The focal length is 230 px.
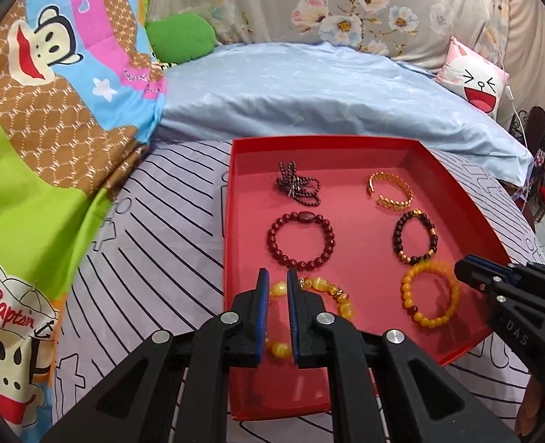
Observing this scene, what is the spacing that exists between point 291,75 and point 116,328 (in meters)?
0.581

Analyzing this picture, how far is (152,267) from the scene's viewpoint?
18.2 centimetres

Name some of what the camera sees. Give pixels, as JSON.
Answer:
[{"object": "cartoon quilt", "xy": [57, 105]}, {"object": "yellow bead bracelet", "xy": [430, 297]}, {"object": "dark red bracelet", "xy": [301, 240]}, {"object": "dark bead string", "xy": [296, 184]}, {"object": "yellow stone bracelet", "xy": [323, 286]}, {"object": "pink cat pillow", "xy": [476, 80]}]

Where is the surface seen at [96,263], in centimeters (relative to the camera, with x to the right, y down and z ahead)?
(-18.4, 4.5, 18.0)

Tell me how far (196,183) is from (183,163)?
0.181ft

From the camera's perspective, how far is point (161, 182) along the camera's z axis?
0.862 feet

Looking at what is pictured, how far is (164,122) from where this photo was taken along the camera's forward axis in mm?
367

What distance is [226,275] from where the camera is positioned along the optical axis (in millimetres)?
128

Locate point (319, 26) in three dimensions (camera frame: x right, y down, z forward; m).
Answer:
(0.222, -0.934, 0.768)

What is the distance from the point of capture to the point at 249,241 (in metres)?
0.201

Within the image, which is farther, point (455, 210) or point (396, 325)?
point (455, 210)

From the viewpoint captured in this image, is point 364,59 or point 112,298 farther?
point 364,59

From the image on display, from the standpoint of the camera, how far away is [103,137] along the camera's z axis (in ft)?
0.883

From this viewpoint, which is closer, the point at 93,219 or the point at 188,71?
the point at 93,219

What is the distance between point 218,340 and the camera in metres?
0.065

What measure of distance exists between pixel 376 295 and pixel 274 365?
0.096 metres

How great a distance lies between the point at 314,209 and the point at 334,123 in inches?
9.67

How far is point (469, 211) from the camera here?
0.558 ft
